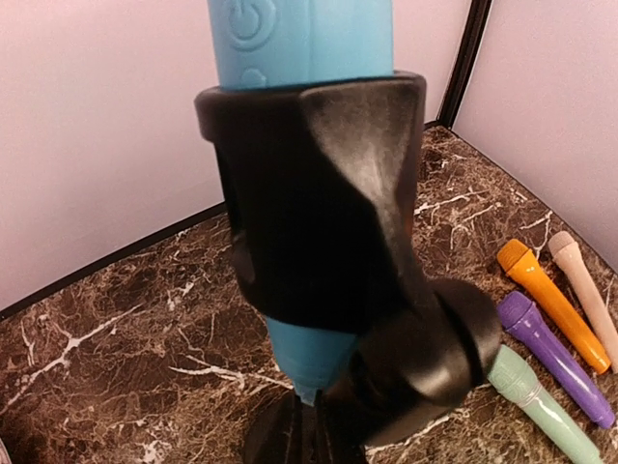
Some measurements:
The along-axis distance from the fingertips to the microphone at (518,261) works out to 10 inches.
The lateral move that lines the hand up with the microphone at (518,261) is 11 inches right.
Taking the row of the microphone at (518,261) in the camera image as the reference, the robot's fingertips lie below it.
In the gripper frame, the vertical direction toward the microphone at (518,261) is down.
